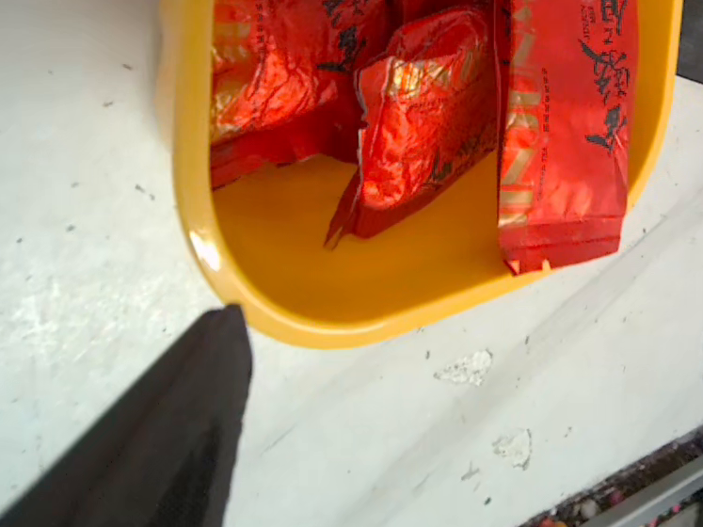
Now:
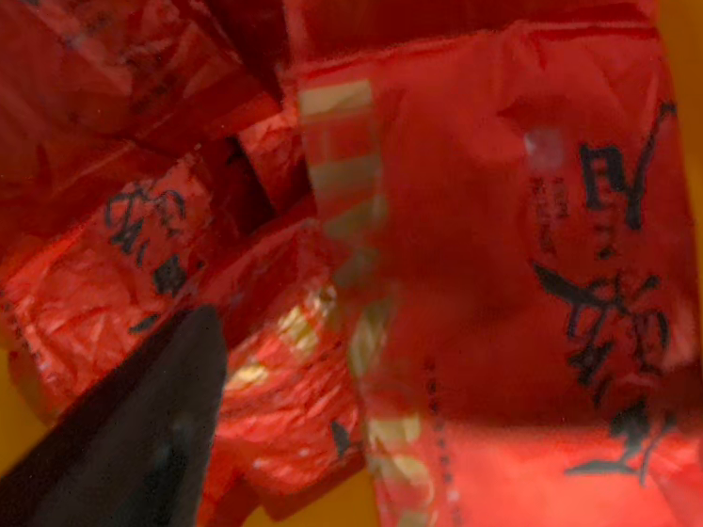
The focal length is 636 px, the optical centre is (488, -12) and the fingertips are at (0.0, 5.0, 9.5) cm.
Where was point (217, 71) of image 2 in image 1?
out of view
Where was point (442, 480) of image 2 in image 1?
[543, 129]
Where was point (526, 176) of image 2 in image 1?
[582, 0]
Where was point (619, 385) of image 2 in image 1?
[610, 98]
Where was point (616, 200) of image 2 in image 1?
[612, 19]
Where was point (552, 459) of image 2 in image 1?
[584, 131]
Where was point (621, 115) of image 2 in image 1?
out of view
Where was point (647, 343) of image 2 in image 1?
[621, 81]
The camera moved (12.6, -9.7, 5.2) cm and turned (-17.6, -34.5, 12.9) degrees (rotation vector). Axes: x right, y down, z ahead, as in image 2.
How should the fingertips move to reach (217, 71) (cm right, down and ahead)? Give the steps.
Match in image 1: out of view, so can't triangulate
Depth ≈ 10.1 cm
Right of the camera = (x - centre x) · depth / focal length = (217 - 488) · 10.1 / 636 = -4.3 cm
Down from the camera = (y - centre y) · depth / focal length = (71 - (-12)) · 10.1 / 636 = 1.3 cm
From the fingertips = (right, down, depth) - fingertips = (-4.3, 1.3, 10.1) - (0.0, 5.0, 9.5) = (-4.3, -3.7, 0.6) cm
Between the fingers? no
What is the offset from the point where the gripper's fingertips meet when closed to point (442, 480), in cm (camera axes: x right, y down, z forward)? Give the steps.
Match in image 1: (543, 129)
Lens distortion: small
Corrected for the turn = (543, 129) rotated by (17.6, 34.5, -12.9) degrees = (1022, -135)
Shift in y = -135 - 480 = -615 px
Pixels from centre = -135 - (-12) = -123 px
Depth = (focal length · move down - pixels from centre · move ahead) / shift = (636 · (-9.7) - (-123) · 5.2) / (-615) = (-6169.2 - (-639.6)) / (-615) = -5529.6 / (-615) = 9.0 cm
Right of the camera ≈ -0.6 cm
Down from the camera ≈ 6.5 cm
From the fingertips = (right, down, depth) - fingertips = (-0.6, 6.5, 9.0) - (0.0, 5.0, 9.5) = (-0.6, 1.5, -0.5) cm
Between the fingers? maybe
